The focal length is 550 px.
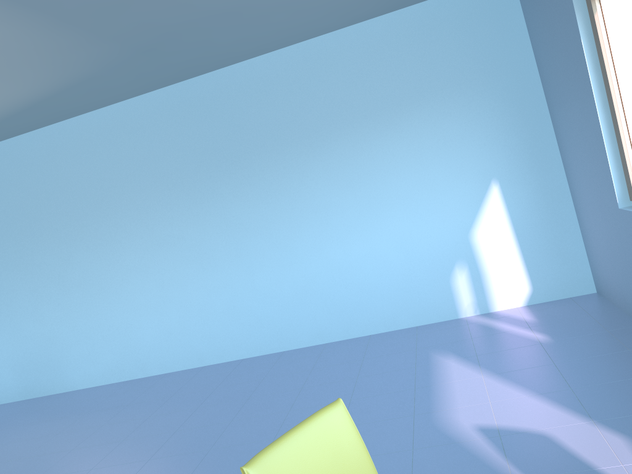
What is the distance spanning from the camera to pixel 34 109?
4495mm

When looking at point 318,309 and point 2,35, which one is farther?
point 318,309

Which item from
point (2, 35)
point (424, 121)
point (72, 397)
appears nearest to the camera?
point (2, 35)

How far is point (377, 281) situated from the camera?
14.6ft

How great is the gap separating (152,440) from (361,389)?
1.37 metres

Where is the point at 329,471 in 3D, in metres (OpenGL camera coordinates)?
(0.03, -0.56, -1.31)

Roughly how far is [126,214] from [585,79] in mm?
3784

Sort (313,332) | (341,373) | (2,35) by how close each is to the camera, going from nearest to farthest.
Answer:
(2,35), (341,373), (313,332)

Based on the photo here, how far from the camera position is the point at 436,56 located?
434 cm

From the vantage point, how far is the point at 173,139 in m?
4.84

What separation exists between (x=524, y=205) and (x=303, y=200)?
5.72 feet

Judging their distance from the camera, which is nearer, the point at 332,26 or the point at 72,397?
the point at 332,26

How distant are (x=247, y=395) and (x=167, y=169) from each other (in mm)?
2159

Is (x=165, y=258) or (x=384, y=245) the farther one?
(x=165, y=258)

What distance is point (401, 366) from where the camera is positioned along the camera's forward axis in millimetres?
3602

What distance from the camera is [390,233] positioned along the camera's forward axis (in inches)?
174

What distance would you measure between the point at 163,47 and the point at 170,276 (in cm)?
201

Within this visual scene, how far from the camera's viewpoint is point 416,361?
3.61 meters

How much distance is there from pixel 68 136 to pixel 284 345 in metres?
2.78

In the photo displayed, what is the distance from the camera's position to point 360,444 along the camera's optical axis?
1388mm

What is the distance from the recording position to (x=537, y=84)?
13.7 feet

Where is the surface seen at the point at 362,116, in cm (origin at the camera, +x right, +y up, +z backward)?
(38, 98, -447)

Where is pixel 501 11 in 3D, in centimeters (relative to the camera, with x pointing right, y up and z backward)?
(143, 174, -423)
